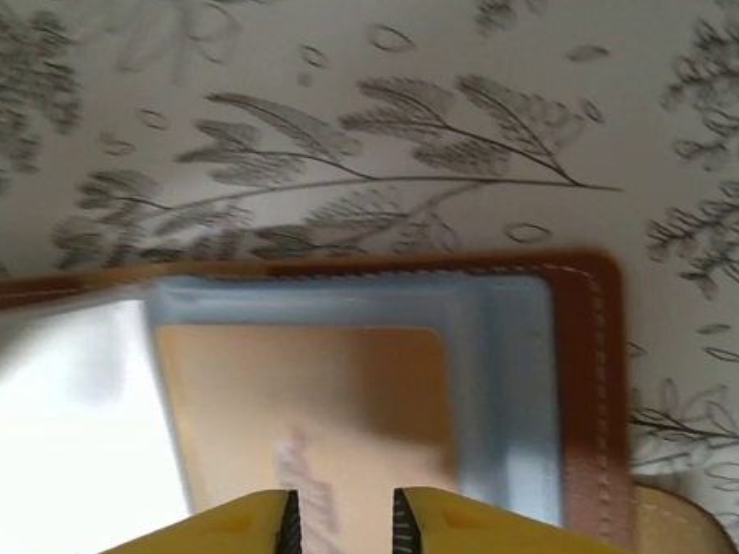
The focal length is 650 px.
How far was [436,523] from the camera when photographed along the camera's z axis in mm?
78

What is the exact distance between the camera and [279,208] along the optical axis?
0.115 meters

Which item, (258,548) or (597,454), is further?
(597,454)

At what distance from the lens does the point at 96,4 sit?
4.52 inches

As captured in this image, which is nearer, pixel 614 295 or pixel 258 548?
pixel 258 548

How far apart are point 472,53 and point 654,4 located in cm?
2.5

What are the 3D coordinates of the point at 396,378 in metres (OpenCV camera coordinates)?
(0.004, 0.016, 0.105)

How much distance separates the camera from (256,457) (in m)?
0.119

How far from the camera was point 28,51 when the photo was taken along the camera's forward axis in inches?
4.83

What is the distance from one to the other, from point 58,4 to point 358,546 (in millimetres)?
115

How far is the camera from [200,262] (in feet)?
0.407

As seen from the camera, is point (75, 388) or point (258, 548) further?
point (75, 388)

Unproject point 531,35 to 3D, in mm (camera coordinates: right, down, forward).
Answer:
(23, -35, 93)

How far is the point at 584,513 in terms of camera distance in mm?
110

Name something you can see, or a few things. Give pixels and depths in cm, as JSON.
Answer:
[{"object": "gold card marked VIP", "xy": [304, 389], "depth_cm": 11.1}]

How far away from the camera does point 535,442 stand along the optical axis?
4.15 inches

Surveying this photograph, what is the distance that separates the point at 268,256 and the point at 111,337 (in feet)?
0.117

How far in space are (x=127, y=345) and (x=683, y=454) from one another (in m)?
0.100
